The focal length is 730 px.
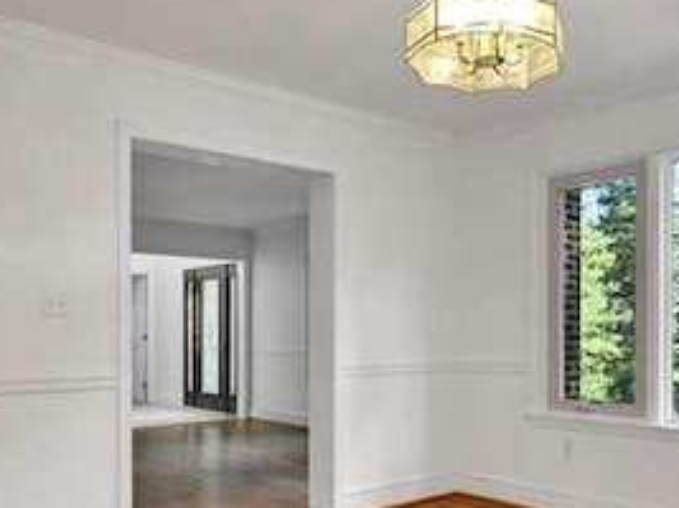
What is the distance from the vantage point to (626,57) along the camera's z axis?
13.0 feet

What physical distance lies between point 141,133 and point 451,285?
8.20 ft

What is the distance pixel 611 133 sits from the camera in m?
4.61

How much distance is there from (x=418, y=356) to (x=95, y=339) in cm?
232

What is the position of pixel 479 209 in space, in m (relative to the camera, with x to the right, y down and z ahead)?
(1.08, -0.31, 5.47)

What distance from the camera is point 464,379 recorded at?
5.39 meters

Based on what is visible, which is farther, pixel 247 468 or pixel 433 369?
pixel 247 468

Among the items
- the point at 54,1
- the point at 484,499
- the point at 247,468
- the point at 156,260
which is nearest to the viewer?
the point at 54,1

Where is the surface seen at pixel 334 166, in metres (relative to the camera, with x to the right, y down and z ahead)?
(0.00, -0.55, 4.97)

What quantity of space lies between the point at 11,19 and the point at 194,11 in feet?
2.93

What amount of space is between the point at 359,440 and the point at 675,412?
2.09m

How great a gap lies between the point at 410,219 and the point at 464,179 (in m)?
0.61

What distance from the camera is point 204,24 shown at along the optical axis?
3.77 m

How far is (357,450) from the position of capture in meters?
4.90

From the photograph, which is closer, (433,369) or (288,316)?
(433,369)

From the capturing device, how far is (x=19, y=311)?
3775mm

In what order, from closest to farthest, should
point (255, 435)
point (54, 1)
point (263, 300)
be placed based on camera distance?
point (54, 1)
point (255, 435)
point (263, 300)

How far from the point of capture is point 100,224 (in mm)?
4049

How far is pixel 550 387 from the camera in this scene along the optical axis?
15.8 feet

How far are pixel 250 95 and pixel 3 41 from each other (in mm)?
1309

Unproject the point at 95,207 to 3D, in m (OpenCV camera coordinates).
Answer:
(-1.24, -0.21, 4.05)

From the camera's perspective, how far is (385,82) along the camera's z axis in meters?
4.50
